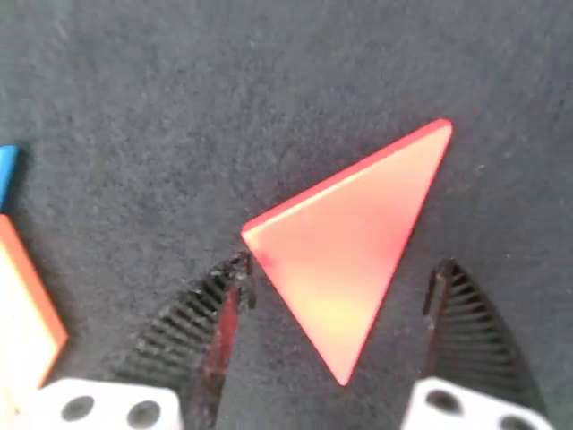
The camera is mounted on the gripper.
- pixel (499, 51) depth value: 11.4 cm
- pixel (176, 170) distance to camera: 12.5 cm
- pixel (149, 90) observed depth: 11.7 cm
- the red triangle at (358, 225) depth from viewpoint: 12.5 cm
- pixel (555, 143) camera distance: 12.3 cm
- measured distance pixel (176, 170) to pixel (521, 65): 10.4 cm
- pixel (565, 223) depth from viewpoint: 13.2 cm
